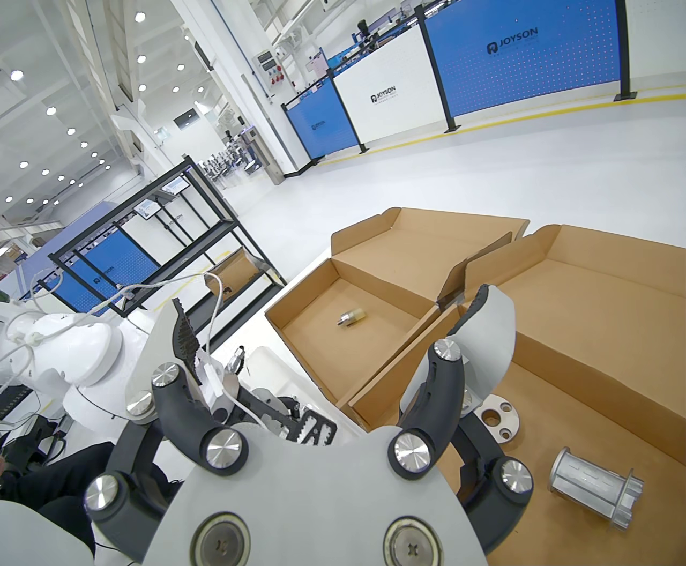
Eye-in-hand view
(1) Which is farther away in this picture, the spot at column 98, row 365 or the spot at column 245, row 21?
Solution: spot at column 245, row 21
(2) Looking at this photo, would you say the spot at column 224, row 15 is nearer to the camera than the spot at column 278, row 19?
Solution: yes
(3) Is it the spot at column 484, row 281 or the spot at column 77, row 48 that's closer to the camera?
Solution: spot at column 484, row 281
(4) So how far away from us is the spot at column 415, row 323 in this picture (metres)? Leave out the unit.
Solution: 0.46
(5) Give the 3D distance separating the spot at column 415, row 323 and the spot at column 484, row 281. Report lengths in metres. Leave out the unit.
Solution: 0.14
